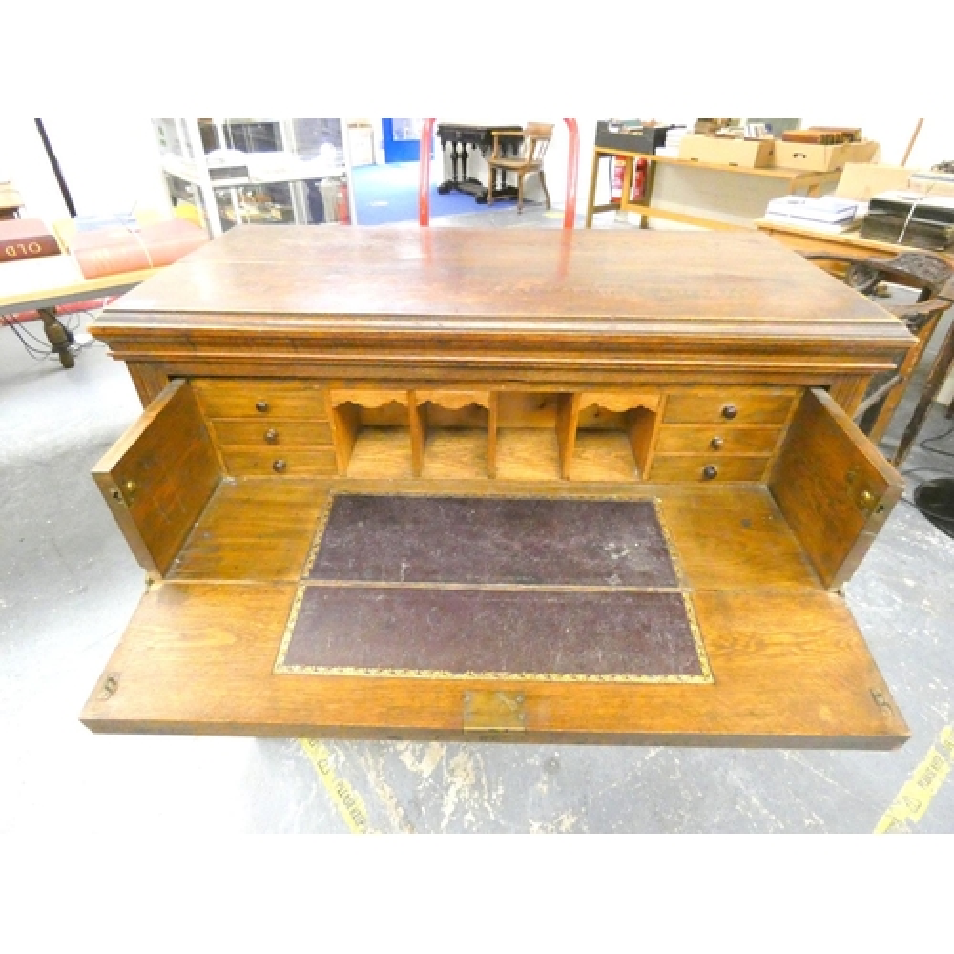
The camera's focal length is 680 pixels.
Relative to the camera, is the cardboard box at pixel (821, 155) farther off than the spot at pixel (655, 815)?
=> Yes.
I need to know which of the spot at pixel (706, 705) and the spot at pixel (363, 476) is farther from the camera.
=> The spot at pixel (363, 476).
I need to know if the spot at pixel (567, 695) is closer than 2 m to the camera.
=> Yes.
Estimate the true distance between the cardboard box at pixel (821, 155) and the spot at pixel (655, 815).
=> Approximately 2.679 m.
